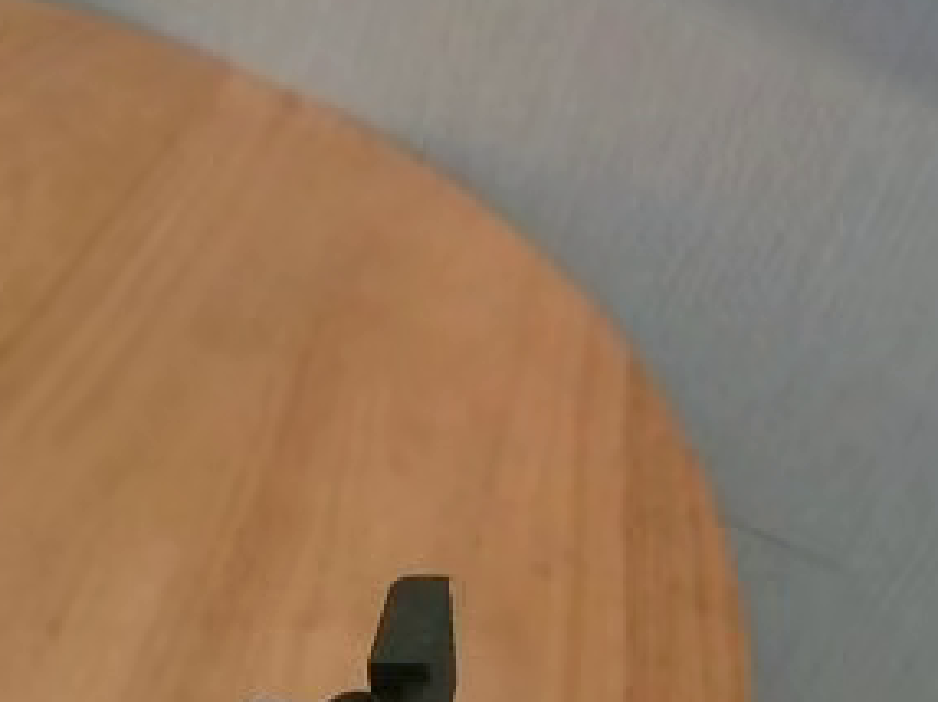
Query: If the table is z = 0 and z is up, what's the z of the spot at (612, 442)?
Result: about 0.0 centimetres
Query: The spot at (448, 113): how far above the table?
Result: about 2.1 centimetres
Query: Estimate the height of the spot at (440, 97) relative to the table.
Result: about 2.6 centimetres
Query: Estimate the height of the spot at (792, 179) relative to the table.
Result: about 5.7 centimetres
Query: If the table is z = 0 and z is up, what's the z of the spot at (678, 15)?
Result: about 10.3 centimetres
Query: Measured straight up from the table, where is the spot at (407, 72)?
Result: about 3.1 centimetres
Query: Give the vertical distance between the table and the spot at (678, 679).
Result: about 0.0 centimetres
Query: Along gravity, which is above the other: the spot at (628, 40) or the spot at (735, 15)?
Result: the spot at (735, 15)
